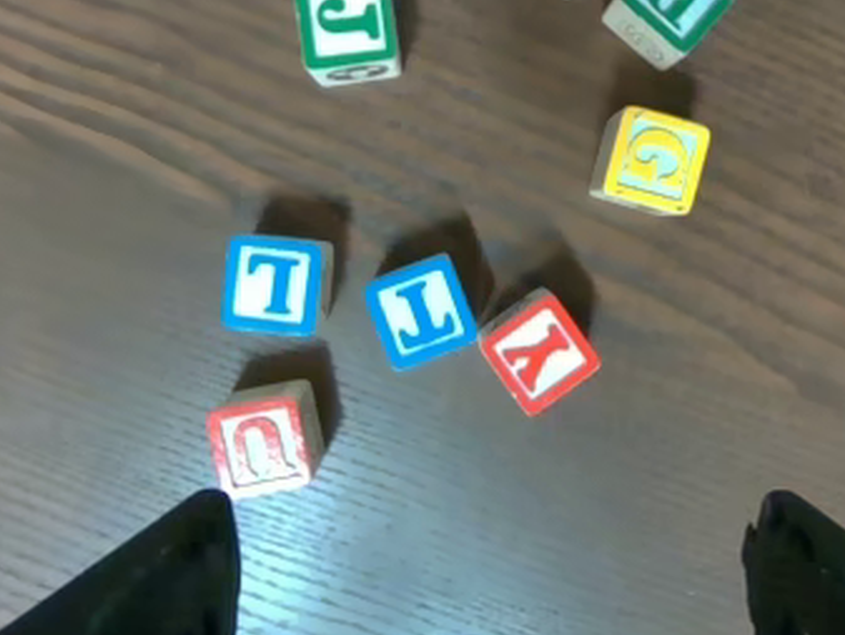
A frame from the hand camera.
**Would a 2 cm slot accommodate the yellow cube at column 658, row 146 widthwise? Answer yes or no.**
No

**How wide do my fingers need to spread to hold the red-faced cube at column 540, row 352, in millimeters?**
The breadth of the red-faced cube at column 540, row 352 is about 30 mm.

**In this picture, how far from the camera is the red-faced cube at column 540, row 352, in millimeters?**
The red-faced cube at column 540, row 352 is at a depth of 268 mm.

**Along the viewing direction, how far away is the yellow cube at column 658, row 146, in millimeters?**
The depth of the yellow cube at column 658, row 146 is 267 mm.

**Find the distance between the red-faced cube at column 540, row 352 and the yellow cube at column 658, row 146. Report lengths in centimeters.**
In the real scene, the red-faced cube at column 540, row 352 and the yellow cube at column 658, row 146 are separated by 7.8 cm, point to point.

